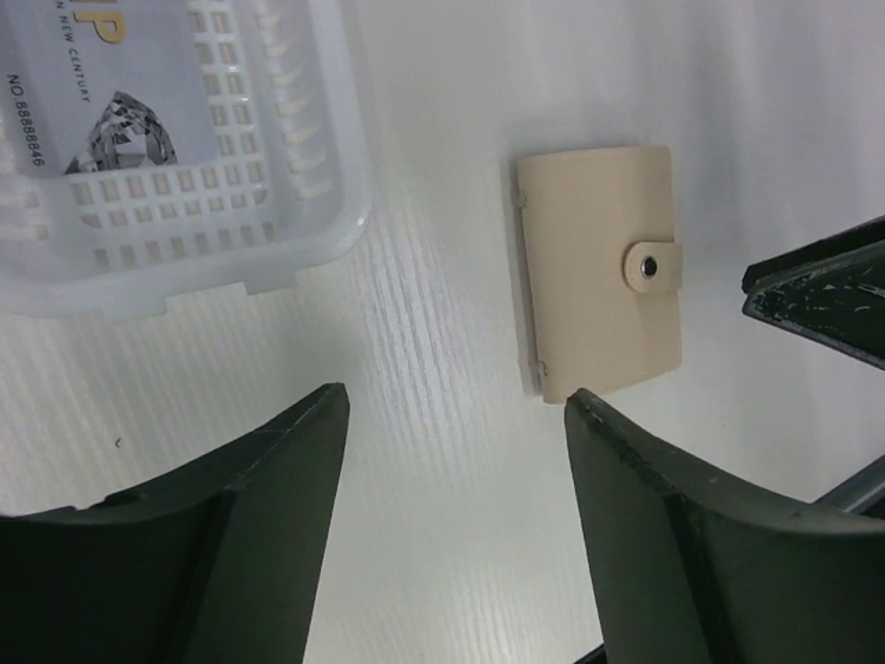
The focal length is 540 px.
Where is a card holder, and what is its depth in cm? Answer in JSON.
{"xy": [603, 252], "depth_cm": 23.1}
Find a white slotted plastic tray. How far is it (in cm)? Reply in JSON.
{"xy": [115, 242], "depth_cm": 16.8}
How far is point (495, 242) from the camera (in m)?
0.229
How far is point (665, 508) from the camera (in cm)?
7.6
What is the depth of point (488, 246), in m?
0.228
